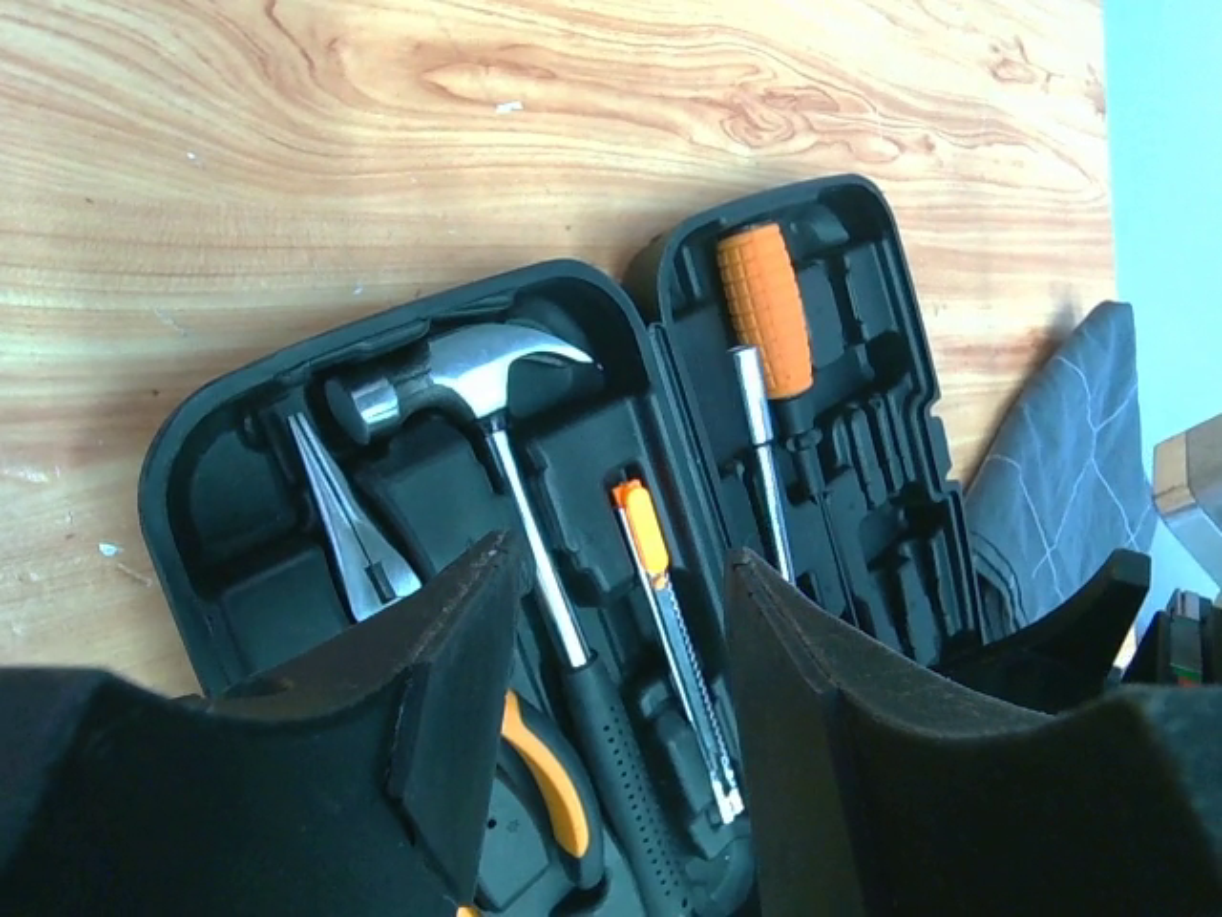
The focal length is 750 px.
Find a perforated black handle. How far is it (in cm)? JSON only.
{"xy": [600, 717], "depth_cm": 23.1}
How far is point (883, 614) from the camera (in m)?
0.322
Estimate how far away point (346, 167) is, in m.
0.204
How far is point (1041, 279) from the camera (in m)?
0.478
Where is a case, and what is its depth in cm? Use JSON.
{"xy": [235, 539], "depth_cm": 17.9}
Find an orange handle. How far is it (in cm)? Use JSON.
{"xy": [753, 256], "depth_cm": 26.2}
